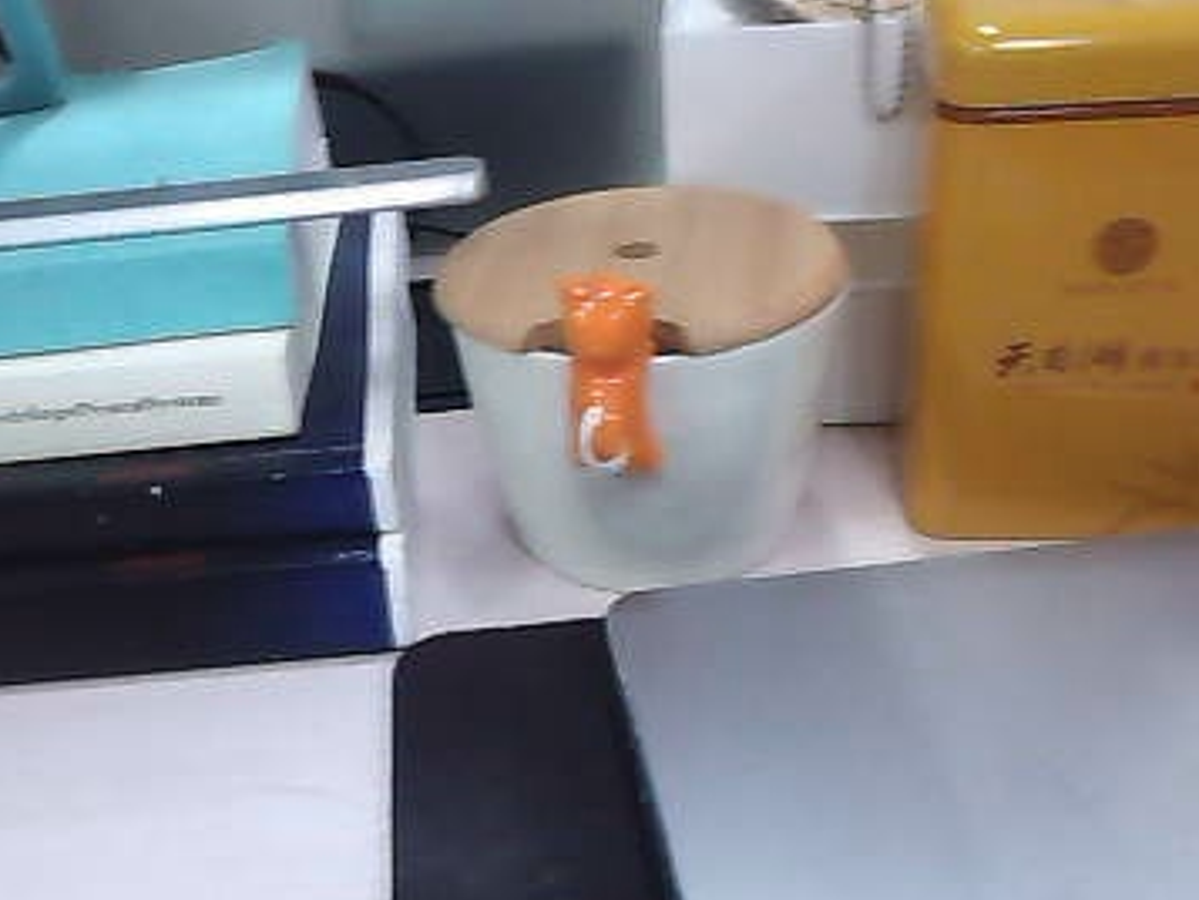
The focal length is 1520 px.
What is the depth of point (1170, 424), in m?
0.383
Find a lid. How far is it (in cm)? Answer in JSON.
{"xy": [737, 266], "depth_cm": 38.0}
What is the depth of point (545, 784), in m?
0.337
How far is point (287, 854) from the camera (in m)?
0.332
